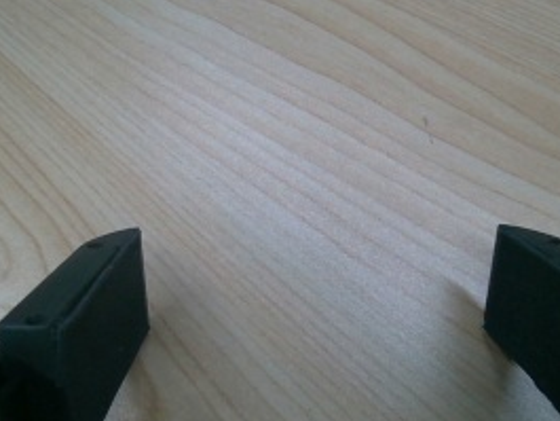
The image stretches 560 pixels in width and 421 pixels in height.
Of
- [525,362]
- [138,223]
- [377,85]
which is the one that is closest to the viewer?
[525,362]

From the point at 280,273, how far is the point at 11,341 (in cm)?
6.1

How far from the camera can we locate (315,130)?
0.13m

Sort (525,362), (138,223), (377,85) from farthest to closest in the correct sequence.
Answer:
(377,85) → (138,223) → (525,362)

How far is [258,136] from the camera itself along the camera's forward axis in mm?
129

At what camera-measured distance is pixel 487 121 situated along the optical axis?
132 millimetres

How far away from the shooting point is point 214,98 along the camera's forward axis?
13.7cm

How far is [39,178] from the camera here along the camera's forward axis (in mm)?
122

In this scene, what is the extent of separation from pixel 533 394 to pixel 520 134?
0.07 metres

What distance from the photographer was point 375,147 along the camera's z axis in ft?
0.42

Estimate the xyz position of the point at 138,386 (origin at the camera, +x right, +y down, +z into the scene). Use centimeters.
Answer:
(-3.0, 3.7, 9.5)

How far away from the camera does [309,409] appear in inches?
3.67

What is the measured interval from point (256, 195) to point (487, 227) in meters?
0.06

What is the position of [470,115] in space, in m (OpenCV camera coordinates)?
(0.055, -0.027, 0.133)

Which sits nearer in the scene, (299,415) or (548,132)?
(299,415)

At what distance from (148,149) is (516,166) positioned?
0.328ft

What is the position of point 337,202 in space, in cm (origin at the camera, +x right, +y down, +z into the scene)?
(1.5, -0.2, 11.8)

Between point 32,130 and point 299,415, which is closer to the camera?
point 299,415

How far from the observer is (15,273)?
108 millimetres

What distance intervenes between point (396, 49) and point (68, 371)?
0.13 meters

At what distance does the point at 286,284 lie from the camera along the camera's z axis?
0.351 ft

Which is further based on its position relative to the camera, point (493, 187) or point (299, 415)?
point (493, 187)

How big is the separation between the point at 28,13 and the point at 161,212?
0.318 feet
